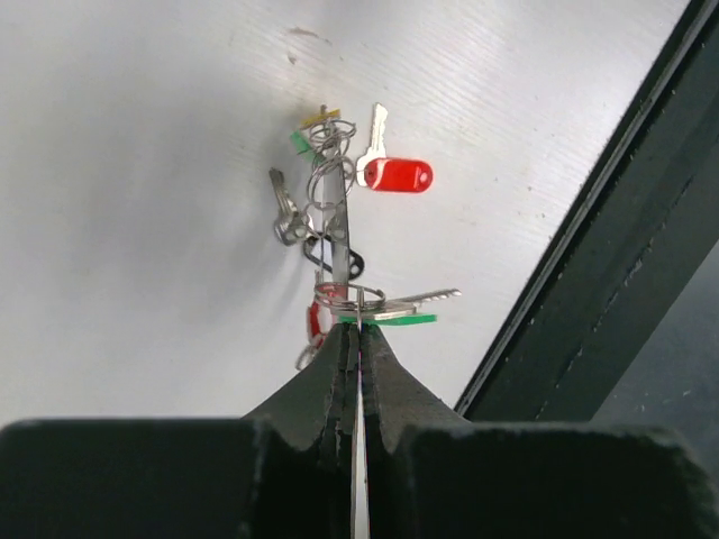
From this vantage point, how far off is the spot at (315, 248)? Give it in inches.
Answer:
13.3 inches
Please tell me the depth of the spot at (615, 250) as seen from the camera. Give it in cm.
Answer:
40.0 centimetres
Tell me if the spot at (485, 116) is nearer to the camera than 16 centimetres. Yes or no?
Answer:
no
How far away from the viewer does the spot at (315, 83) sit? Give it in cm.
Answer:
30.0 centimetres
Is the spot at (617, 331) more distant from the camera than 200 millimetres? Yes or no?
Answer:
yes
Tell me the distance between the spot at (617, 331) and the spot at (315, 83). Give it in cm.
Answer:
33.8 centimetres
